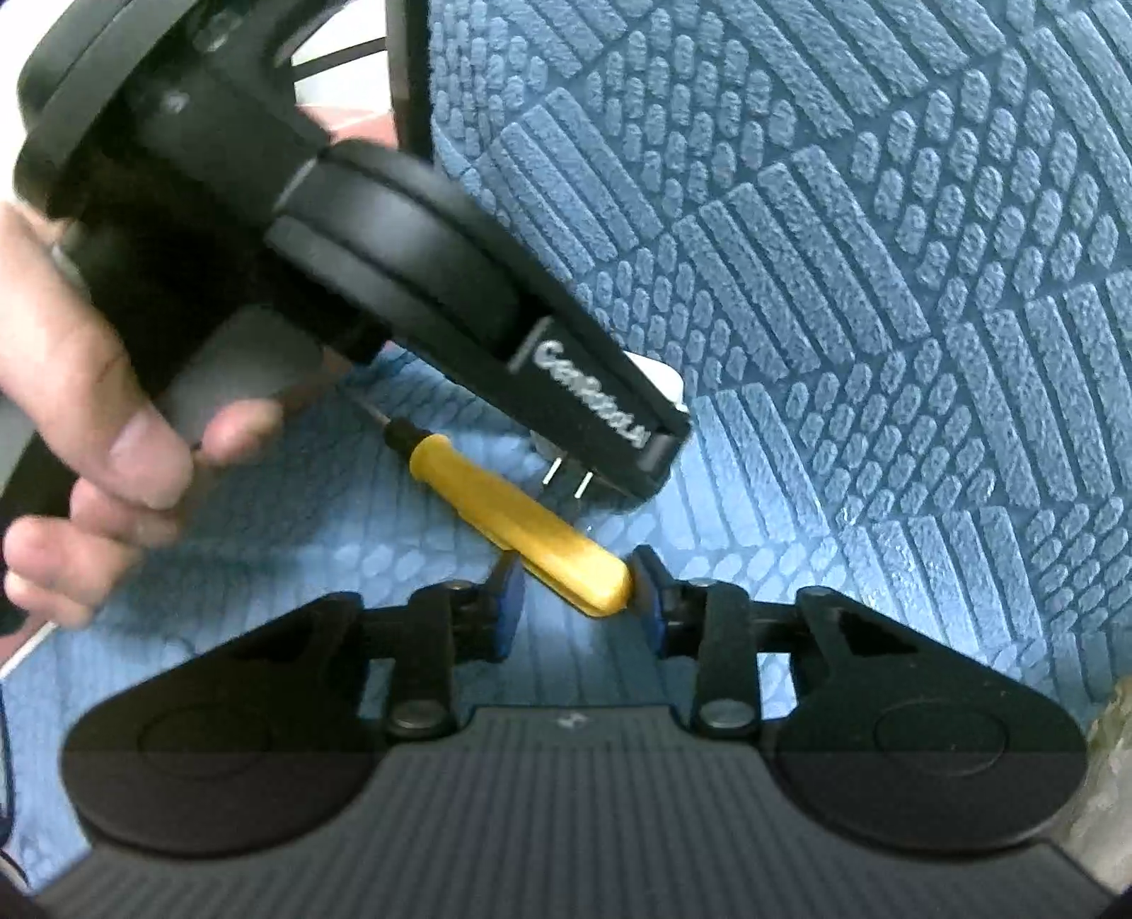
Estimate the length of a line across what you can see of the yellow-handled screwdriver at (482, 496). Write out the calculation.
True size ≈ 1.9 cm
Edge pixels: (465, 521), (497, 475)
Apparent size = sqrt((497 - 465)^2 + (521 - 475)^2) = 56 px
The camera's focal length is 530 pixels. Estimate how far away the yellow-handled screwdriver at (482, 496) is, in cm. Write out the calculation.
Distance from the camera = focal length * true size / apparent size = 530 * 1.9 / 56 = 18.0 cm
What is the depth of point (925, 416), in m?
0.129
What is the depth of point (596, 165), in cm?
16.3
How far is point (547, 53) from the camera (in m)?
0.144
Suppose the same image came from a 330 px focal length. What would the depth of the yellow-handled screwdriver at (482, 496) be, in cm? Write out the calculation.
Distance from the camera = focal length * true size / apparent size = 330 * 1.9 / 56 = 11.2 cm
